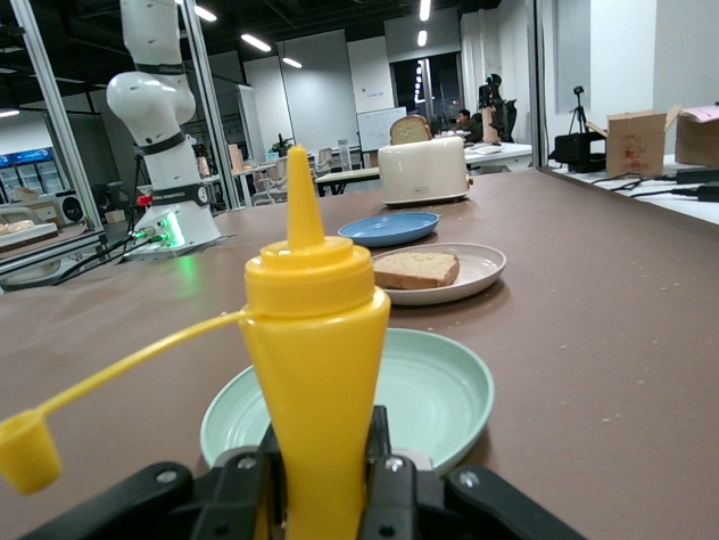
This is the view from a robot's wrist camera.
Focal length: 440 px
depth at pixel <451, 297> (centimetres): 48.7
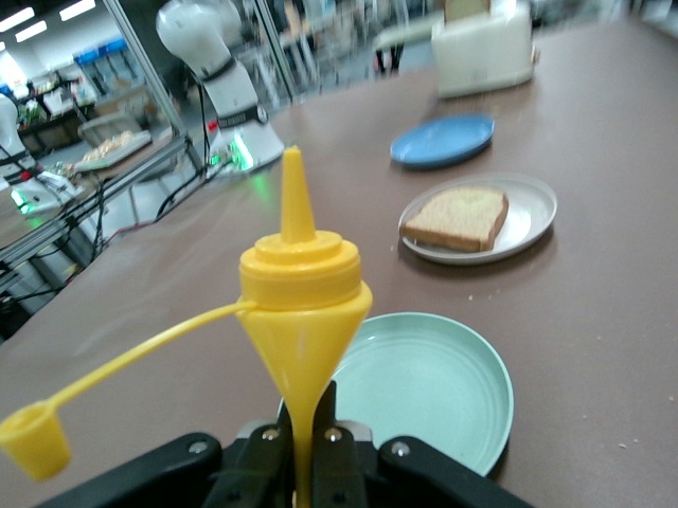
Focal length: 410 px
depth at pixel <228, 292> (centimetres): 60.9
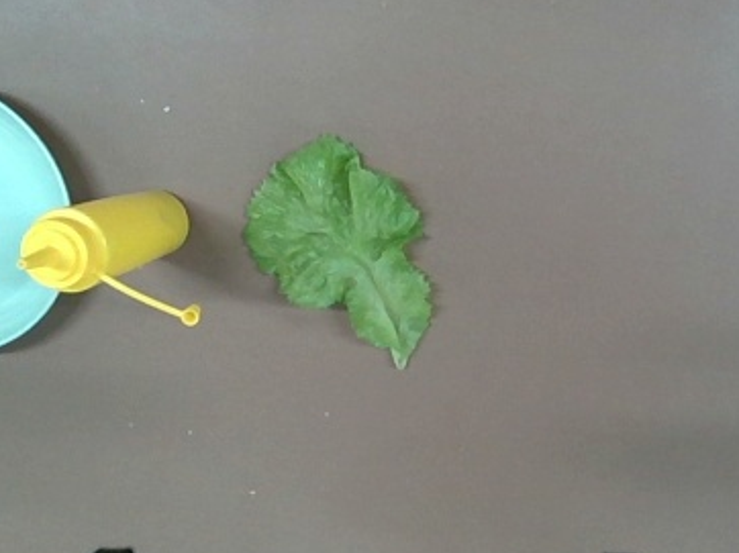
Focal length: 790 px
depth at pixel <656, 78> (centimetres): 52.3
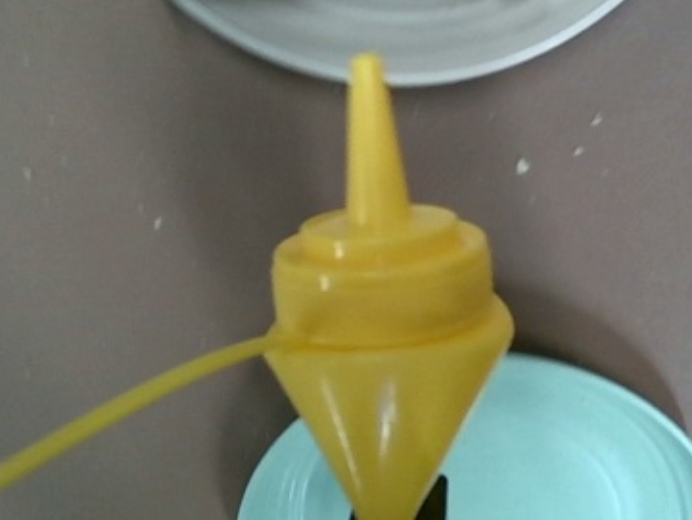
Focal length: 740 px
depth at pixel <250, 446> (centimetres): 31.7
